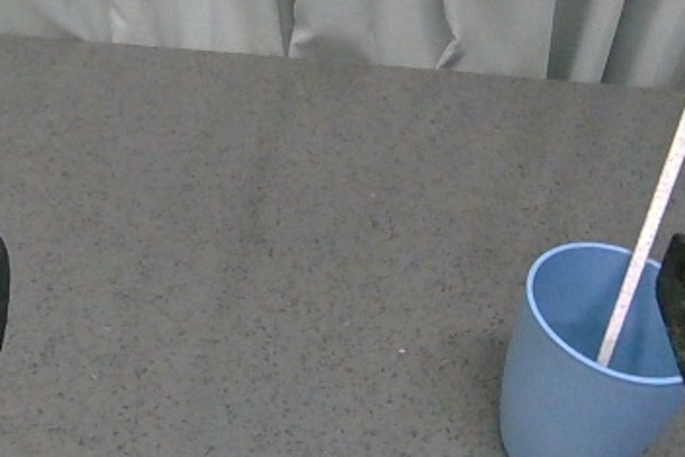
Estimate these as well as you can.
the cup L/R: right
